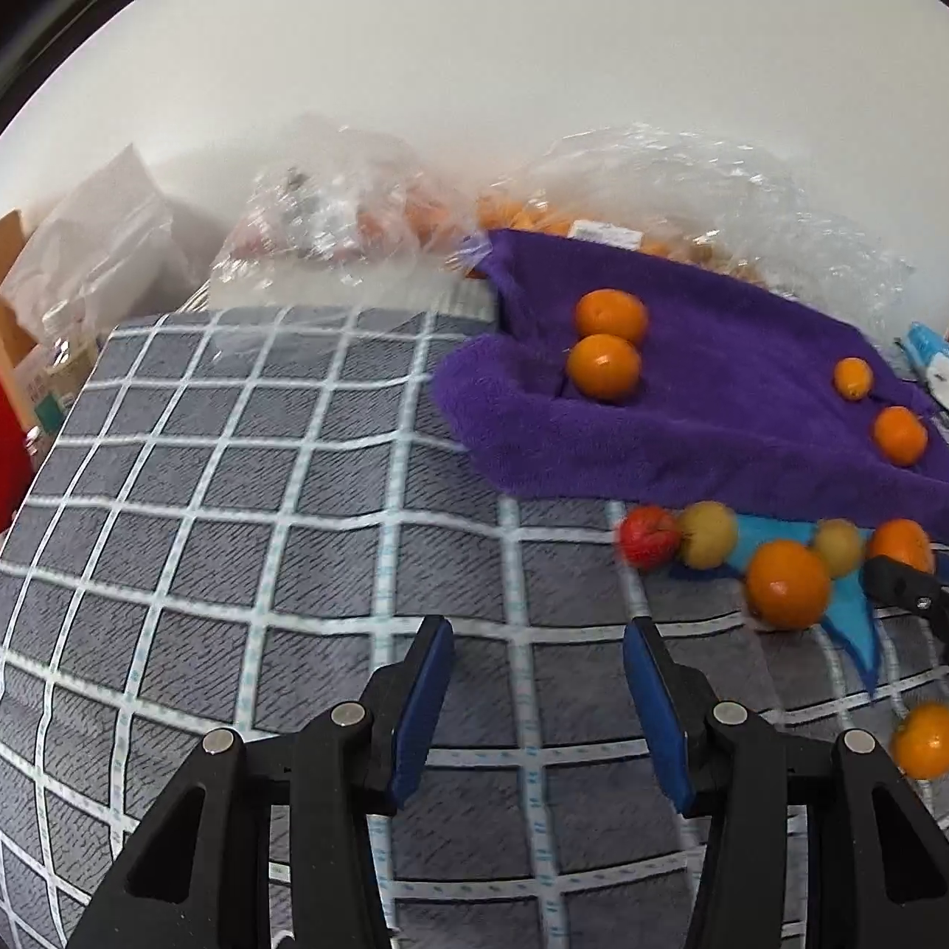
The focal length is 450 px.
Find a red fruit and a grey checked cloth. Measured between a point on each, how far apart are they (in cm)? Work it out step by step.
Red fruit: pixel (649, 530), depth ~ 15.1 cm
Grey checked cloth: pixel (240, 534), depth ~ 13.6 cm
Difference across the image ~ 14.4 cm
Depth difference = 15.1 - 13.6 = 1.5 cm
Total distance = sqrt(difference across the image**2 + depth difference**2) = sqrt(14.4**2 + 1.5**2) = 14.5 cm
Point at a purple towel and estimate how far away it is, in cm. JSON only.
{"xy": [736, 414], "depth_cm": 22.8}
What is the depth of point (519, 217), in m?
0.324
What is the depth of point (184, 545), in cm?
12.8
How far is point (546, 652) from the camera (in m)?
0.133
